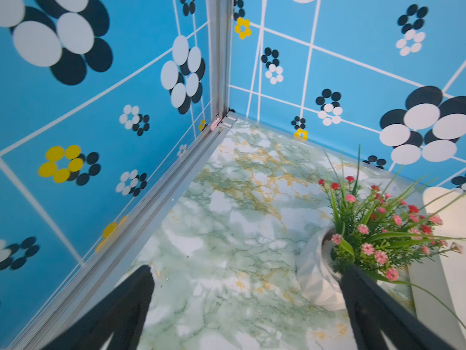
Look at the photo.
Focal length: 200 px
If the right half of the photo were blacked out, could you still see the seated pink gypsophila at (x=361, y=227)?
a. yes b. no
b
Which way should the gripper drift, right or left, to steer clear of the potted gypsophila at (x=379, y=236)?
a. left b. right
a
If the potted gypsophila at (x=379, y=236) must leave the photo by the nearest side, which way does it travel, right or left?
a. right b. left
a
